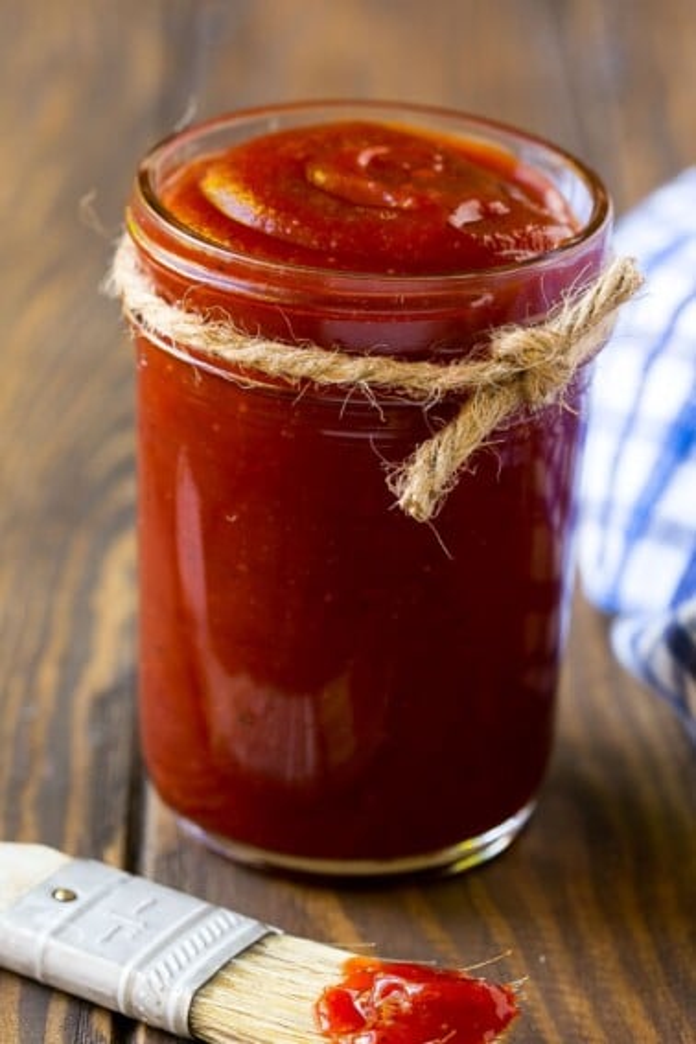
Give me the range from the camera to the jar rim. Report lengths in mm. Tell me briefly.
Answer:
It's roughly 405 mm from the lens.
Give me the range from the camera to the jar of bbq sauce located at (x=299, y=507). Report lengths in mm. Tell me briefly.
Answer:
It's roughly 421 mm from the lens.
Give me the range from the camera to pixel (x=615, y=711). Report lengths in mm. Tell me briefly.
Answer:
It's roughly 501 mm from the lens.
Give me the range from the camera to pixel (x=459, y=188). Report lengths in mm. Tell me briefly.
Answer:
It's roughly 428 mm from the lens.
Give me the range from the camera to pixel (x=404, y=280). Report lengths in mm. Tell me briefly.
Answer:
It's roughly 404 mm from the lens.
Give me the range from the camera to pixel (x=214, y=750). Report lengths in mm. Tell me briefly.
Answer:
It's roughly 452 mm from the lens.
